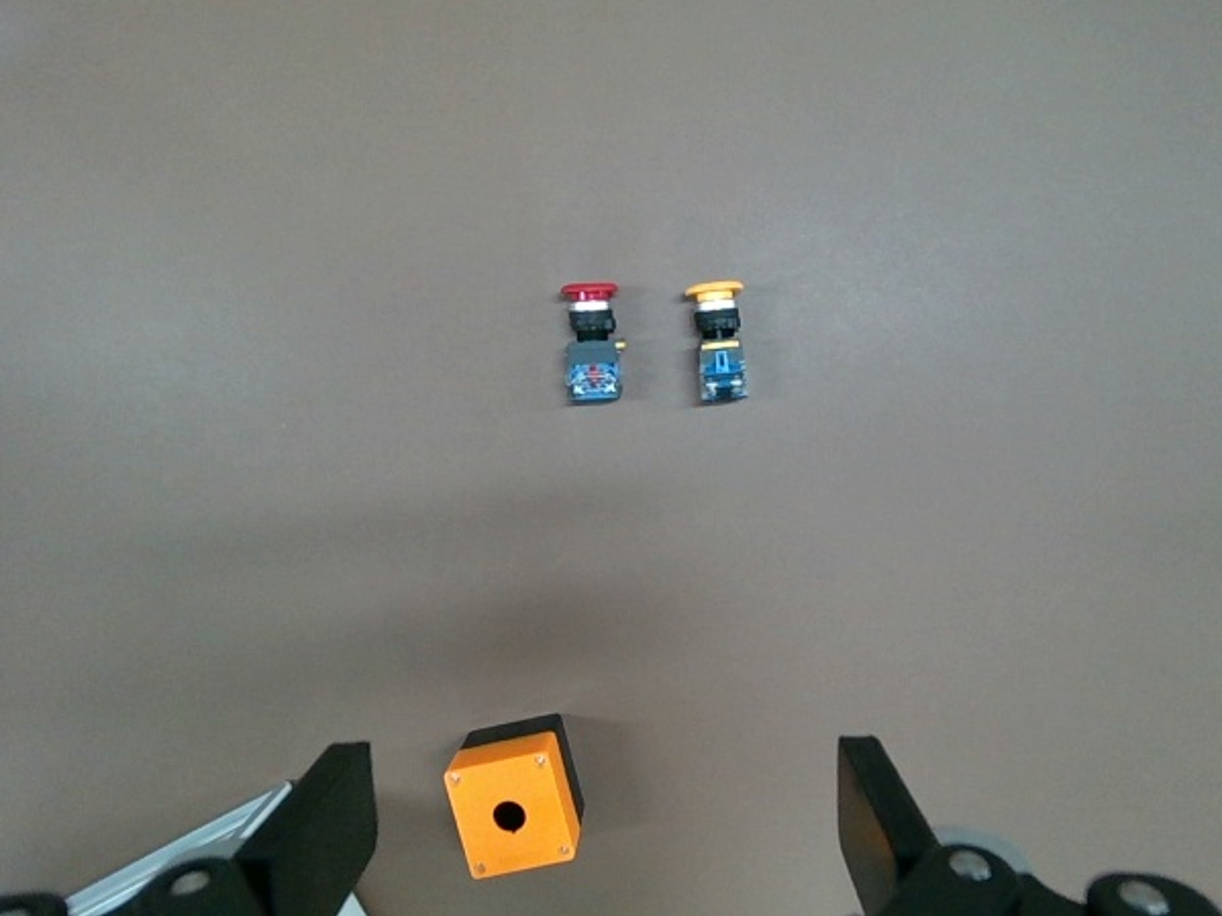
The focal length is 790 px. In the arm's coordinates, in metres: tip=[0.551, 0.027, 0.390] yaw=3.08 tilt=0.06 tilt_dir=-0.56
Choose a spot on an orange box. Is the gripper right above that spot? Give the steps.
Orange box: at (511, 780)
Going straight down, the gripper lands at: (665, 501)
Offset right in the picture ≈ -0.101 m
Offset up in the picture ≈ -0.175 m
Picture right, in the arm's axes = (cos(yaw), sin(yaw)) = (cos(3.08), sin(3.08)) = (-0.998, 0.062)
Picture up, in the arm's axes = (-sin(yaw), cos(yaw)) = (-0.062, -0.998)
Move = offset right × picture right + offset up × picture up = -0.101 × (-0.998, 0.062) + (-0.175) × (-0.062, -0.998) = (0.112, 0.168) m
New position = tip + move = (0.551, 0.027) + (0.112, 0.168) = (0.663, 0.195) m
Distance to move = √(0.112² + 0.168²) = 0.202 m
Lined up (within 0.02 m)? 0.202 ≥ 0.02, so no
